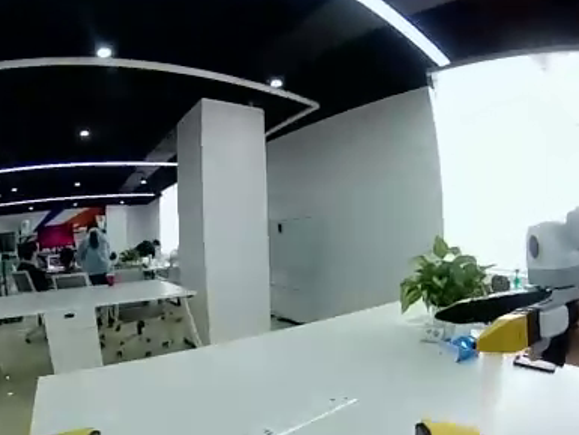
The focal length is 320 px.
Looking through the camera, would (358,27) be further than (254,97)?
No

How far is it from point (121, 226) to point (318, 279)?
3.676 meters

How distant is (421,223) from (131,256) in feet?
13.927

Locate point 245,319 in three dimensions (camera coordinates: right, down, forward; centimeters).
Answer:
(-41.7, 98.2, 293.7)

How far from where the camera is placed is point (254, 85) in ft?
9.370

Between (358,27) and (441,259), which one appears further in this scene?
(358,27)

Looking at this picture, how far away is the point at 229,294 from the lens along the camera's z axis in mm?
2858

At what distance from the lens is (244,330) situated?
114.93 inches

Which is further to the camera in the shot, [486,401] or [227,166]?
[227,166]

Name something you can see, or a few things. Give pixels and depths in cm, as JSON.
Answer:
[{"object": "white tabletop", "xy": [209, 417], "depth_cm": 56.7}, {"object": "potted plant", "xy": [445, 276], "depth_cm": 103.3}]

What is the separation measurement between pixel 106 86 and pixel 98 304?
220.8cm

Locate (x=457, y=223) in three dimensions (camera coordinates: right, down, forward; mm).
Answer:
(1395, -15, 2387)

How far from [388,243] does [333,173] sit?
1.004 meters

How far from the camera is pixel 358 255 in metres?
3.117

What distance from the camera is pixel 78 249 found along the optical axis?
145.07 inches

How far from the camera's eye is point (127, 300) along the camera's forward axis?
80.90 inches

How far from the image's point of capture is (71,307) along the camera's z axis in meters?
1.787

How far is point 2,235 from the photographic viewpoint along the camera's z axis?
3.659 meters
